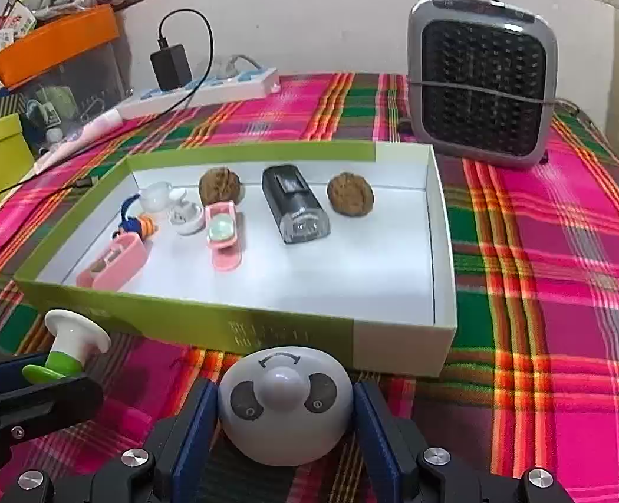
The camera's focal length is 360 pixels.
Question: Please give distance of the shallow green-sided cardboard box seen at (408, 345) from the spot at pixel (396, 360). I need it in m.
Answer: 0.011 m

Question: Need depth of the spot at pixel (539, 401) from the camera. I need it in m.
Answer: 0.125 m

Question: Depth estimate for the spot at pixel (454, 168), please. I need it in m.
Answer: 0.265 m

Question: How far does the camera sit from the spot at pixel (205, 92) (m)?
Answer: 0.448 m

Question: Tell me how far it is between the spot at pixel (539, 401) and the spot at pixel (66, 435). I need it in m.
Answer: 0.221 m

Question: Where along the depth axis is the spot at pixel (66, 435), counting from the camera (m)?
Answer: 0.131 m

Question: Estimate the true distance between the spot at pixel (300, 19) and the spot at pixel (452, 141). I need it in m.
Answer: 0.413 m

